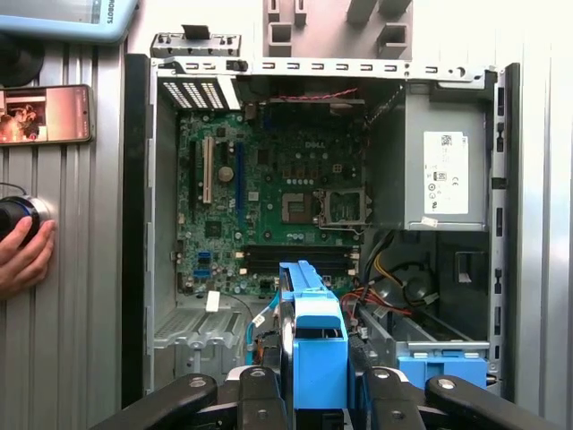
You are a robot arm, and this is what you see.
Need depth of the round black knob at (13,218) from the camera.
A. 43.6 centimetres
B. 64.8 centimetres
A
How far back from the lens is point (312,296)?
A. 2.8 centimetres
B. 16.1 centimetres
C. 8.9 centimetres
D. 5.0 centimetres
B
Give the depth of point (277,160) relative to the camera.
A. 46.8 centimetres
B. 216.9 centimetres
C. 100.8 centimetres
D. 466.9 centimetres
A
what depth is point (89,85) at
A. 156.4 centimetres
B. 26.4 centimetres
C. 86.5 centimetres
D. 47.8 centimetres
D
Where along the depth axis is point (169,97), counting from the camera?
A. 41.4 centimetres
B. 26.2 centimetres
A
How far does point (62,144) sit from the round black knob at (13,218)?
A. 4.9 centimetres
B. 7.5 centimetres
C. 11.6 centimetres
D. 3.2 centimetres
C
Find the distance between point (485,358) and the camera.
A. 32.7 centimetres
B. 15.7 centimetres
A
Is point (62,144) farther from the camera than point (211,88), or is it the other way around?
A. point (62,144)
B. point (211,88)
A
